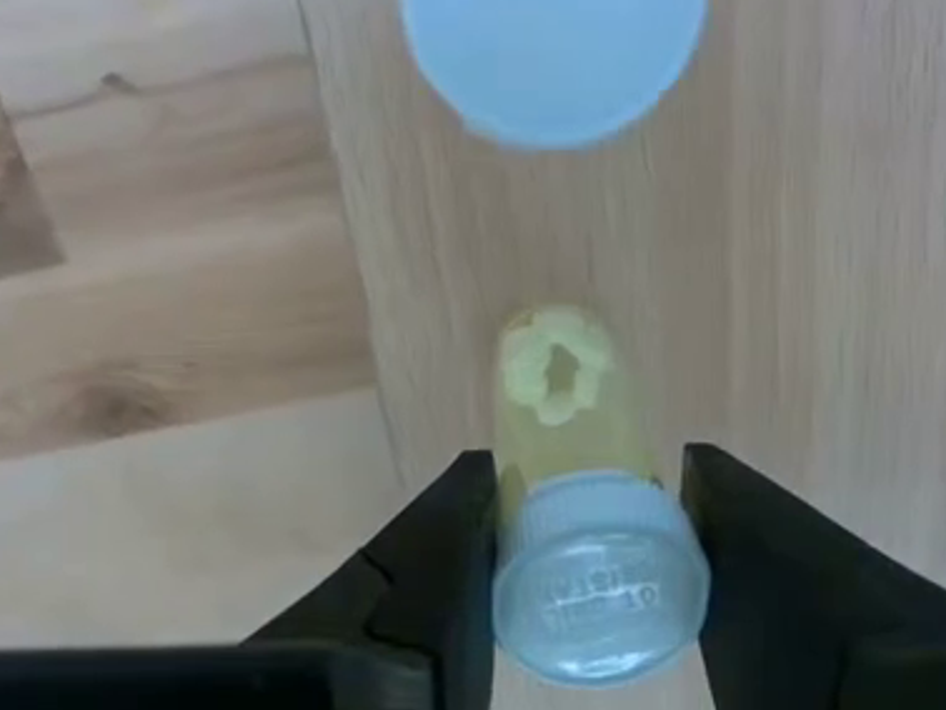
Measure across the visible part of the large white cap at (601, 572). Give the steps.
True size ≈ 2.2 cm
Endpoints: (601, 473), (601, 686)
Apparent size = 686 - 473 = 213 px
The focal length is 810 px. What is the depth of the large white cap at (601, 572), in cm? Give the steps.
Distance = focal length × true size / apparent size = 810 × 2.2 / 213 = 8.4 cm
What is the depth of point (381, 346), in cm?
14.1
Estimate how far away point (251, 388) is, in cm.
19.3
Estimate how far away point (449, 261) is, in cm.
13.6
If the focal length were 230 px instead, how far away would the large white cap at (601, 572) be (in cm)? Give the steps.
Distance = focal length × true size / apparent size = 230 × 2.2 / 213 = 2.4 cm
